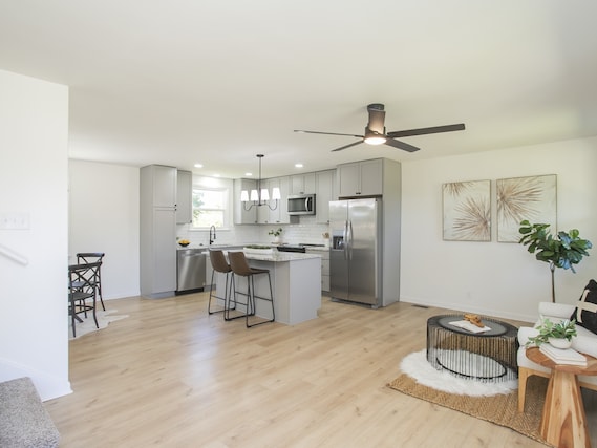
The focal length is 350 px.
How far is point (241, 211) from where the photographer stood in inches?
316

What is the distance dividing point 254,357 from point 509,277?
374cm

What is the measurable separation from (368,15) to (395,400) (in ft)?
8.65

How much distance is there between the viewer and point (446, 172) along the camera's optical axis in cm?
548

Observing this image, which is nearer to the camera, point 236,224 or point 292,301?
point 292,301

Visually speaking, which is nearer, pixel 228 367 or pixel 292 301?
pixel 228 367

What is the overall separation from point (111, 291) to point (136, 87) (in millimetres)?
4650

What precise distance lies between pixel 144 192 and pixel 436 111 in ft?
17.4

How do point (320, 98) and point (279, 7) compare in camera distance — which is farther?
point (320, 98)

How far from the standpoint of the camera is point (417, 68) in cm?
245

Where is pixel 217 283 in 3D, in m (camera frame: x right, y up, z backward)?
(-1.33, -0.99, -5.84)

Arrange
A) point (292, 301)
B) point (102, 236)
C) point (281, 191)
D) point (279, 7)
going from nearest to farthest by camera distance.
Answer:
point (279, 7) → point (292, 301) → point (102, 236) → point (281, 191)

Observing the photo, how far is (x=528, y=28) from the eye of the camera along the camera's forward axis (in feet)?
6.38

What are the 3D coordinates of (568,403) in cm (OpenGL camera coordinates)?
(167, -111, -210)

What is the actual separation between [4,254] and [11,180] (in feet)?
1.76

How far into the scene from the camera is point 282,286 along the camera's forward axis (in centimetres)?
473

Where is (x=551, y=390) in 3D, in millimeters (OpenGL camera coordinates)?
(1610, -1062, -2165)

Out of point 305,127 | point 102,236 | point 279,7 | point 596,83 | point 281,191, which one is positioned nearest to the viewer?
point 279,7

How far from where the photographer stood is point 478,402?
8.52ft

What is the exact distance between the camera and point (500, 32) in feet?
6.49

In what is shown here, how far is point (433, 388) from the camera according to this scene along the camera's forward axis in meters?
2.82

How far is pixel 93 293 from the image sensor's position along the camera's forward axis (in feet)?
15.2

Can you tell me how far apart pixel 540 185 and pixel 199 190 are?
6288 millimetres
